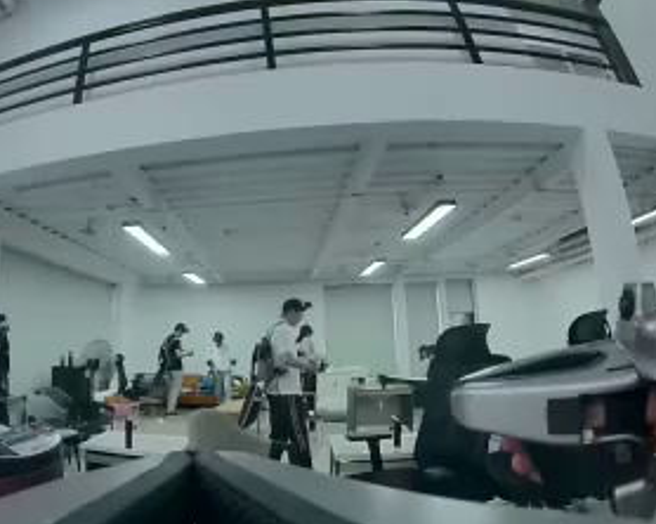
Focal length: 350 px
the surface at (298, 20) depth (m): 2.48
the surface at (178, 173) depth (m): 2.80
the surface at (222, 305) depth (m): 5.97
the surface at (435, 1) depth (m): 2.65
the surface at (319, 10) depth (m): 2.52
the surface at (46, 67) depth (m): 2.18
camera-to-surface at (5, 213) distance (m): 2.82
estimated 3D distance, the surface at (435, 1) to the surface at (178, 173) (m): 2.55
